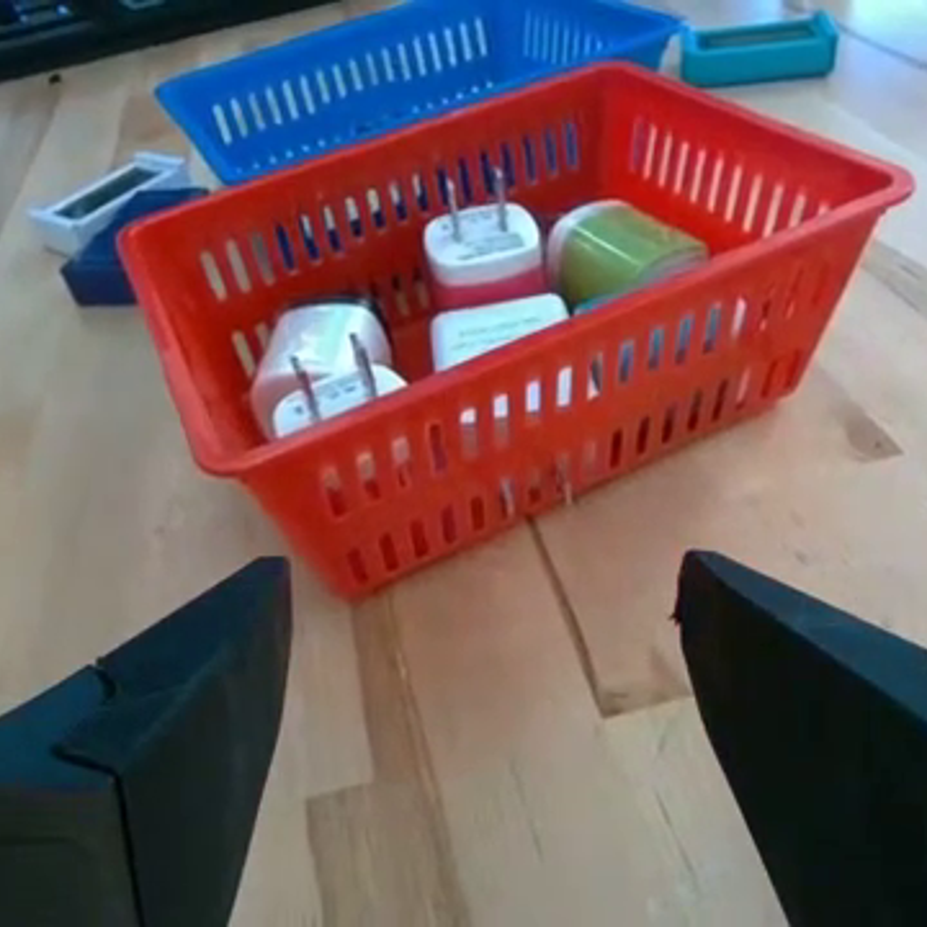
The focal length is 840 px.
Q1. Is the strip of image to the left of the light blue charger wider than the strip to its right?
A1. Yes.

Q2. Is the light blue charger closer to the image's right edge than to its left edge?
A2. Yes.

